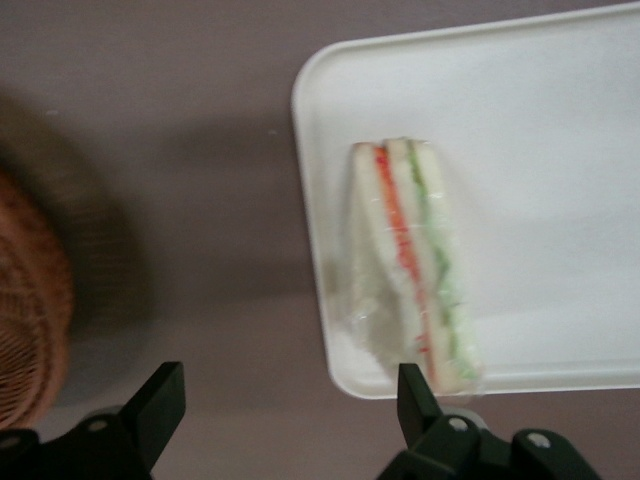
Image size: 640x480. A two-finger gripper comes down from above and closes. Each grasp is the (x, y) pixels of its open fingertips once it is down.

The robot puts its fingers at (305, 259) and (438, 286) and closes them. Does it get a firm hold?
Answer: No

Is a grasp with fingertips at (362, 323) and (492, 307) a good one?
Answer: Yes

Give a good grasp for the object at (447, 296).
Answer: [[353, 320], [511, 329]]

